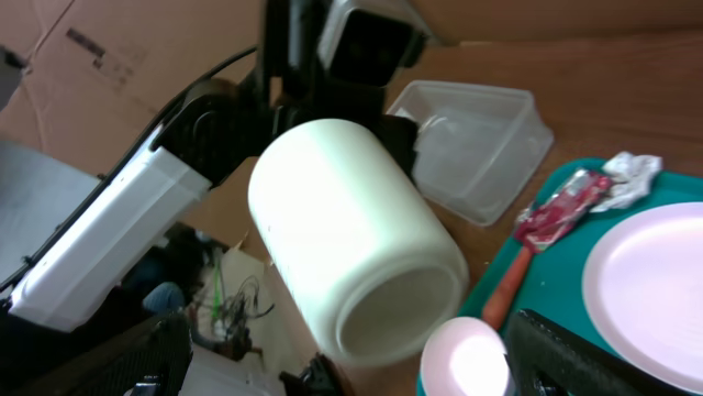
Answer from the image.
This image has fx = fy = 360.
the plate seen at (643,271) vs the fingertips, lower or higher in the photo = Higher.
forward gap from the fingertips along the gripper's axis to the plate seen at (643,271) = 25.0 cm.
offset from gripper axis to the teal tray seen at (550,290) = 25.6 cm to the right; 22.6 cm down.
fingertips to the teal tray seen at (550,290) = 44.9 cm.
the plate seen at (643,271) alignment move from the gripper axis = 32.3 cm to the right; 16.5 cm down.
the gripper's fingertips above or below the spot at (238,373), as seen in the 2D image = Above.
